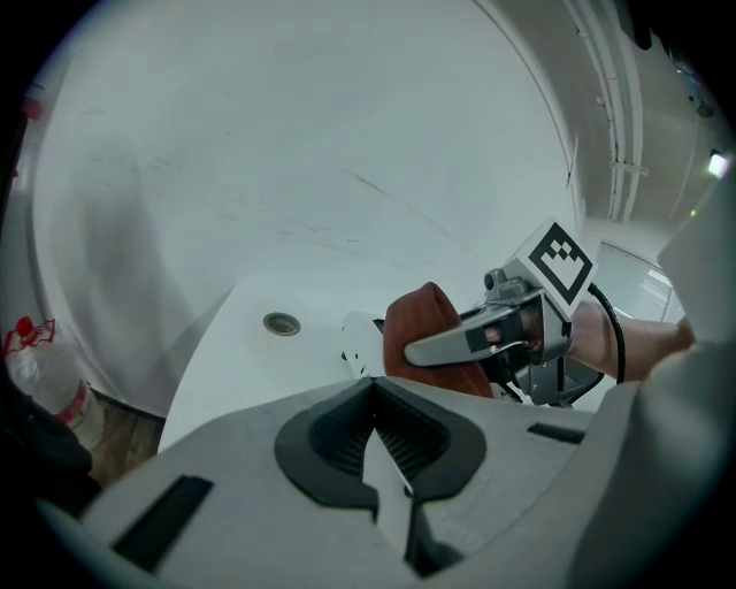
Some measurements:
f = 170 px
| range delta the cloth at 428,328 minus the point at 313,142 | -11.0 centimetres |
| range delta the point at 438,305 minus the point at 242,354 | -4.0 centimetres |
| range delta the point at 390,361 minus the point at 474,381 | 3.5 centimetres |
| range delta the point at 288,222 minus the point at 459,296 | -31.1 centimetres |
